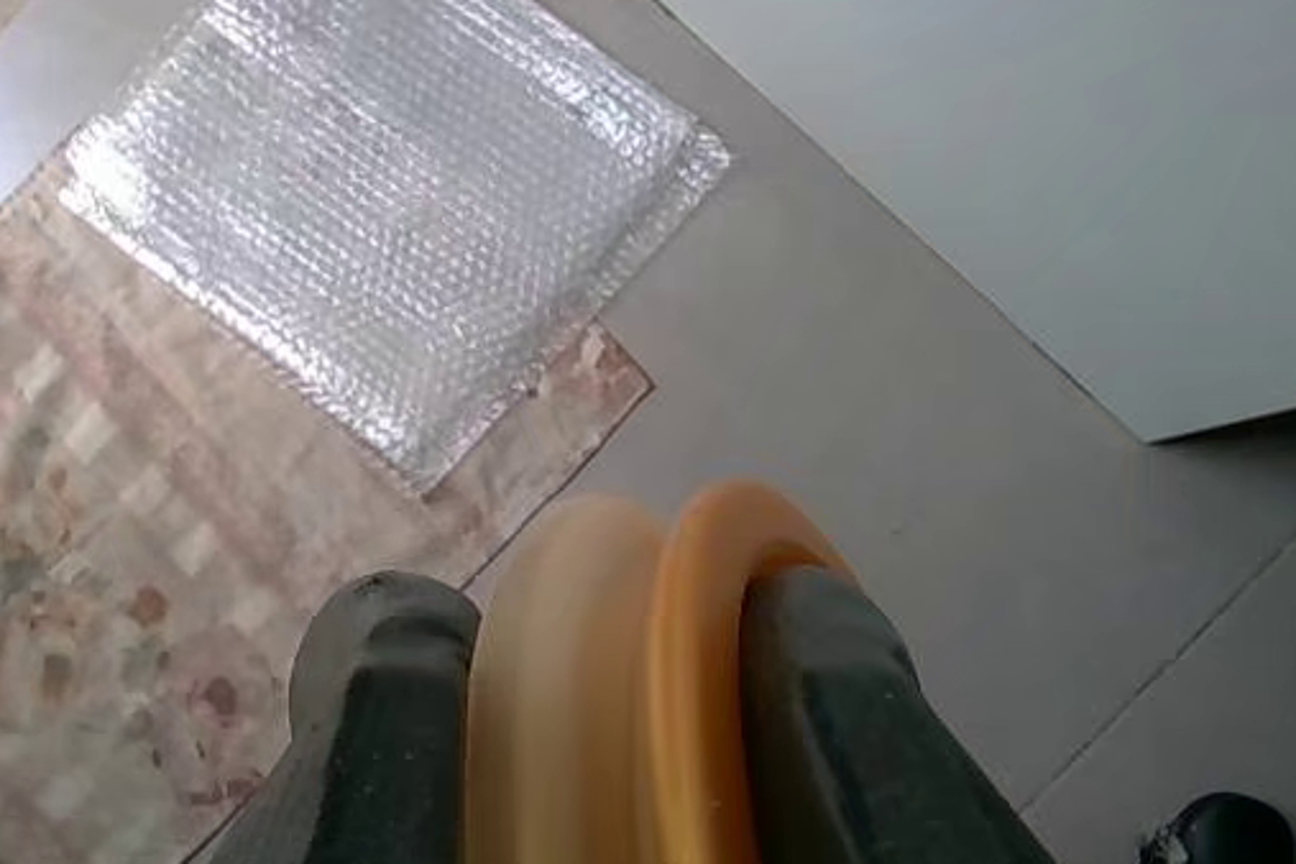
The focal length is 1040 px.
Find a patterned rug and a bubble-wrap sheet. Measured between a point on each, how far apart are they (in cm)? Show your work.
Patterned rug: pixel (19, 576), depth: about 69.4 cm
Bubble-wrap sheet: pixel (377, 164), depth: about 66.0 cm
Difference across the image: about 36.0 cm
Depth difference = 69.4 - 66.0 = 3.4 cm
Total distance = sqrt(difference across the image^2 + depth difference^2) = sqrt(36.0^2 + 3.4^2) = 36.2 cm
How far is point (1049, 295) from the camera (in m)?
0.588
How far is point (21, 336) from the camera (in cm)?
68.8
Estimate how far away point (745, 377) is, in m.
0.652
